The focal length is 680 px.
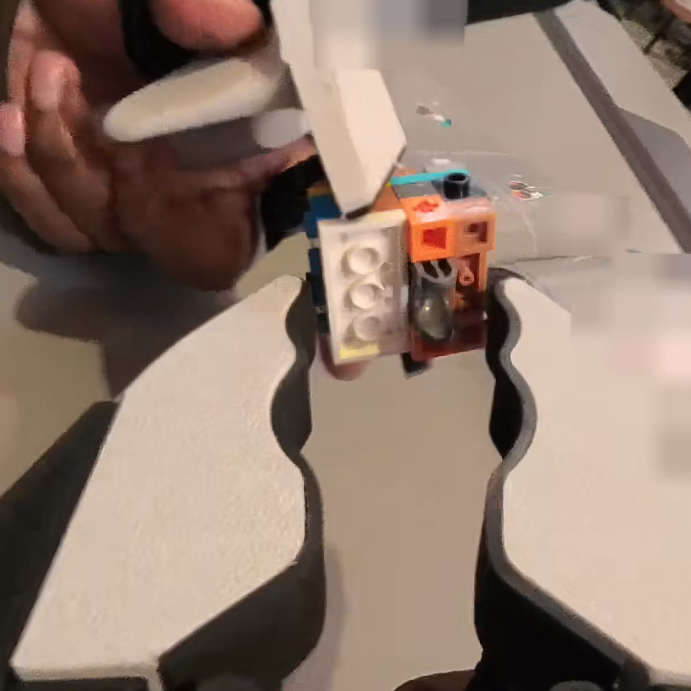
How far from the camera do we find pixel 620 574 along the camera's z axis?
0.229 feet

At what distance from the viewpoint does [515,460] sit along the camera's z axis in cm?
8.4

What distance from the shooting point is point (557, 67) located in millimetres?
600

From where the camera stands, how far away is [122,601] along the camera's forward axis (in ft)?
0.233

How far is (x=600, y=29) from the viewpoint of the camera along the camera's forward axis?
75.6 cm

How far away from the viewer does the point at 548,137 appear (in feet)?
1.615

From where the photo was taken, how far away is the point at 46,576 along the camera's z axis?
0.074m

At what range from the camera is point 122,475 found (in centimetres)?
8.5
